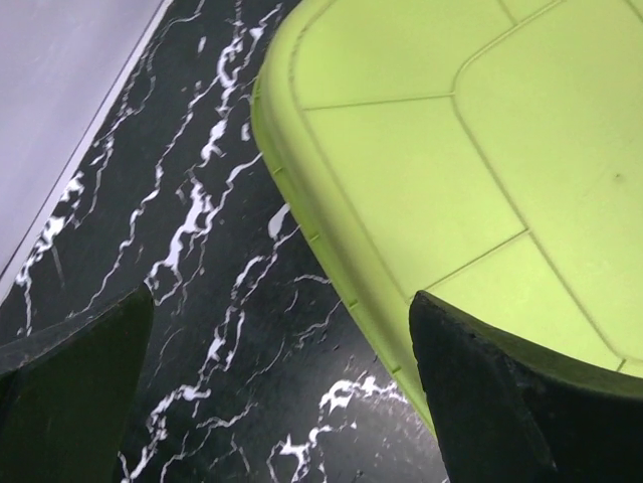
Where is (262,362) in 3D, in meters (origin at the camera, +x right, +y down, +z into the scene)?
(-0.041, 0.084, 0.299)

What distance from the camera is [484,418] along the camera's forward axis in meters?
0.10

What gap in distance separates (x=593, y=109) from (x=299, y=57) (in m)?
0.14

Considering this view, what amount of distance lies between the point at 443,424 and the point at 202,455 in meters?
0.24

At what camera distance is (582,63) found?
204mm

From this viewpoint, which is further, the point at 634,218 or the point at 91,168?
the point at 91,168

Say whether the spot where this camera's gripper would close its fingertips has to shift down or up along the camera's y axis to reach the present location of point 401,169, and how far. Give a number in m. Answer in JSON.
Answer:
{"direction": "up", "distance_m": 0.054}

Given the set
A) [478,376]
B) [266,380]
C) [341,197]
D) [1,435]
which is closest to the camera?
[1,435]

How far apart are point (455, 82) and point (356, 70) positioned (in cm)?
4.6

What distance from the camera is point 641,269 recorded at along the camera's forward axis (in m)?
0.20

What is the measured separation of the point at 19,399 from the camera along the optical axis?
0.07m

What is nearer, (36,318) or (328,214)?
(328,214)

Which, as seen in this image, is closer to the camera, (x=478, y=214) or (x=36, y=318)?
(x=478, y=214)

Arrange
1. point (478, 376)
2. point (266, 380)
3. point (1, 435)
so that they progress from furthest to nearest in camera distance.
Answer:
1. point (266, 380)
2. point (478, 376)
3. point (1, 435)

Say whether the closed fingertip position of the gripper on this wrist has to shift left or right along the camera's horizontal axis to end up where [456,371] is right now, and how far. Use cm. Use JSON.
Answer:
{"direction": "right", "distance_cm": 4.8}

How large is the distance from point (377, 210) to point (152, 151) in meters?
0.18

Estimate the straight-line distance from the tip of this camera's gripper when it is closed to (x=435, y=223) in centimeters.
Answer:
9.6

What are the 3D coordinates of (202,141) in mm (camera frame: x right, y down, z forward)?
(-84, -70, 299)

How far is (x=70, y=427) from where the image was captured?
0.294 feet

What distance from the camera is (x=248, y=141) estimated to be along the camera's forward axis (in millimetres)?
296

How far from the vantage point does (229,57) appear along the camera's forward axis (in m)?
0.29

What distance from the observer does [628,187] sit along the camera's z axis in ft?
0.67

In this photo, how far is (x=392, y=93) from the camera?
0.686 feet

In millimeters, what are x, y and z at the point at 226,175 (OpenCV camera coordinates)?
(-66, -46, 298)

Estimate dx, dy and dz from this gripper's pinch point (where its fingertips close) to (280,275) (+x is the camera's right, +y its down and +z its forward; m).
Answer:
(-0.014, 0.003, 0.149)

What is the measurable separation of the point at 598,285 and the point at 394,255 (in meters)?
0.09

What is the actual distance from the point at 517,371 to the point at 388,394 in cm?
22.4
